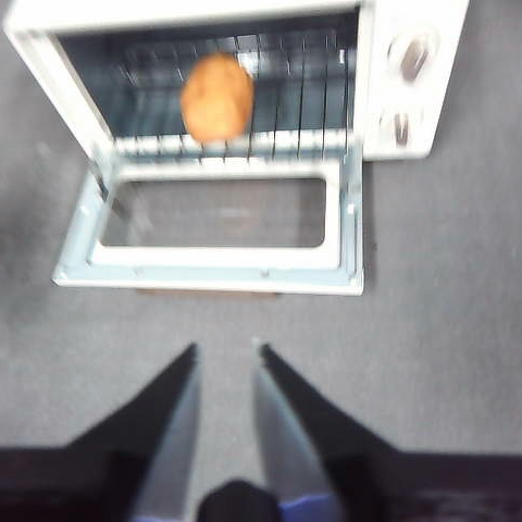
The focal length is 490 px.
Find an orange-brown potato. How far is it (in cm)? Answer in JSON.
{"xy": [215, 97], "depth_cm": 43.7}
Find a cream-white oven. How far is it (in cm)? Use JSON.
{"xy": [442, 33], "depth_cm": 36.9}
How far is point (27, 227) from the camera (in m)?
0.57
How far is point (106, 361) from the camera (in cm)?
47.5
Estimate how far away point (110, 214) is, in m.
0.55
